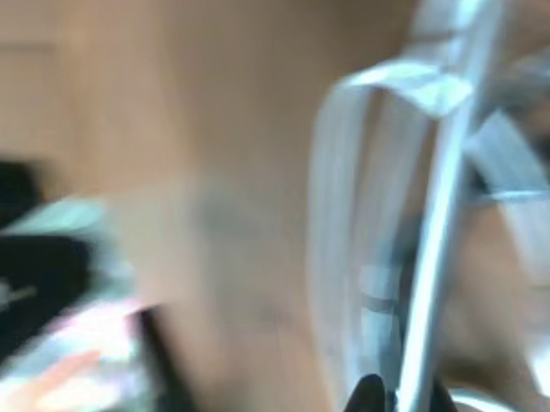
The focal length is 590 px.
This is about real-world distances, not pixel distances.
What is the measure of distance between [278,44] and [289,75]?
1.3cm

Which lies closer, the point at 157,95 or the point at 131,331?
the point at 157,95

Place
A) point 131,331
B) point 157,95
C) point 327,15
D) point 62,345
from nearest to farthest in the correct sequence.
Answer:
point 327,15 < point 157,95 < point 131,331 < point 62,345

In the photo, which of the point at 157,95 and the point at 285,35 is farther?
the point at 157,95

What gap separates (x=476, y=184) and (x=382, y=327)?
0.06 m

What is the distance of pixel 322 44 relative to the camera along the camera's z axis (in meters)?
0.18

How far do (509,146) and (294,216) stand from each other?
0.11m

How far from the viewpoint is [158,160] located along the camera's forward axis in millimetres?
428

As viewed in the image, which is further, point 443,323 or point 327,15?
point 327,15

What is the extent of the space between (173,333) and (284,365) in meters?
0.25

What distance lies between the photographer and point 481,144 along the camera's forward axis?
0.12m

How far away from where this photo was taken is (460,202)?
0.13 metres

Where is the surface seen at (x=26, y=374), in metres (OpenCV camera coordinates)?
(-0.373, 0.259, 0.978)

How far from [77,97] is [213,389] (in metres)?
0.54

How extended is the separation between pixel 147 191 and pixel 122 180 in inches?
4.78

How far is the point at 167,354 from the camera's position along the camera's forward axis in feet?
1.64

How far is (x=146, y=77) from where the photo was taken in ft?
1.38

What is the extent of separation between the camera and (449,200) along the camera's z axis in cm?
13.0

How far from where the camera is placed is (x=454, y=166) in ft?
0.41

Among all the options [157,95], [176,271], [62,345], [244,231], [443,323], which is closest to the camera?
[443,323]

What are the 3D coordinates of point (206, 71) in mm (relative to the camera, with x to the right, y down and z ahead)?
(-31, -64, 292)

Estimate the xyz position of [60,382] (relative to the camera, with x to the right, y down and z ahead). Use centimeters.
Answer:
(-32.9, 27.7, 99.3)

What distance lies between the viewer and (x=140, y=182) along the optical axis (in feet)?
1.68
